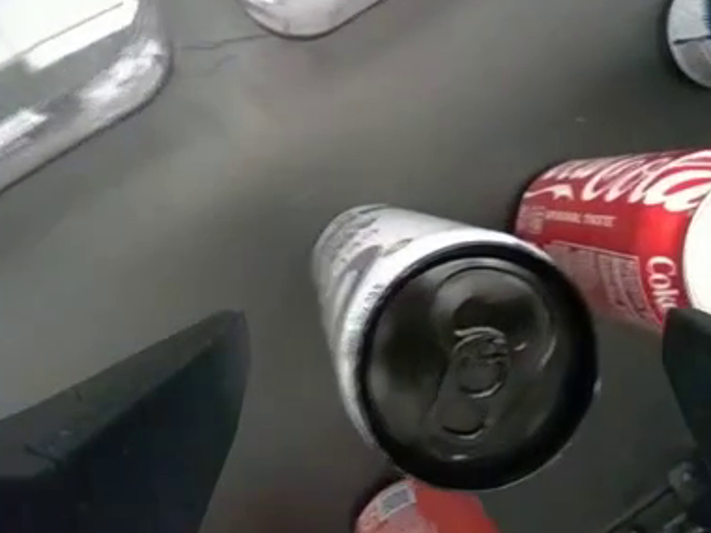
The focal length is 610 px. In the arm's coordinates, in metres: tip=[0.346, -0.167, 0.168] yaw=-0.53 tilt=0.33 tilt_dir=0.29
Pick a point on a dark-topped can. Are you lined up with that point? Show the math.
Dark-topped can: pixel (453, 348)
Where the gripper would land: (427, 313)
Gap right in the picture: about 0.006 m
Gap up in the picture: about -0.008 m
Picture right, in the arm's axes = (cos(yaw), sin(yaw)) = (cos(-0.53), sin(-0.53)) = (0.863, -0.506)
Picture up, in the arm's axes = (-sin(yaw), cos(yaw)) = (0.506, 0.863)
Move = gap right * picture right + gap up * picture up = 0.006 * (0.863, -0.506) + (-0.008) * (0.506, 0.863) = (0.001, -0.010) m
Goal = tip + move = (0.346, -0.167) + (0.001, -0.010) = (0.347, -0.177) m
Length of the move = sqrt(0.001^2 + (-0.010)^2) = 0.010 m
Lined up (within 0.02 m)? 0.010 < 0.02, so yes
